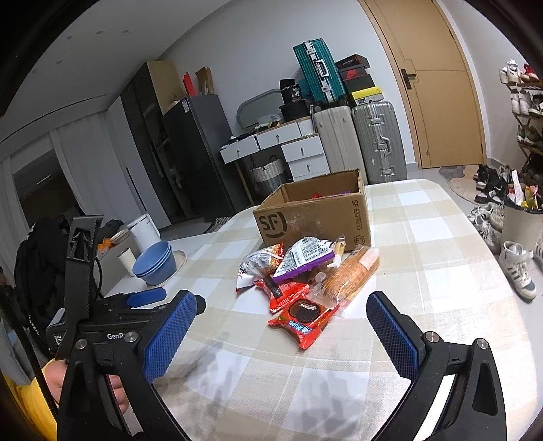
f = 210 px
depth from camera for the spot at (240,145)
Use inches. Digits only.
68.8
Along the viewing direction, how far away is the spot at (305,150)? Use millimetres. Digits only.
1626
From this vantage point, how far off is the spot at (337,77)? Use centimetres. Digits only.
125.8
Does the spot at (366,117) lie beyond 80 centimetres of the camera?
yes
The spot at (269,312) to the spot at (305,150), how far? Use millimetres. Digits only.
1580
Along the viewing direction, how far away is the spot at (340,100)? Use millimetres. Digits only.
1363
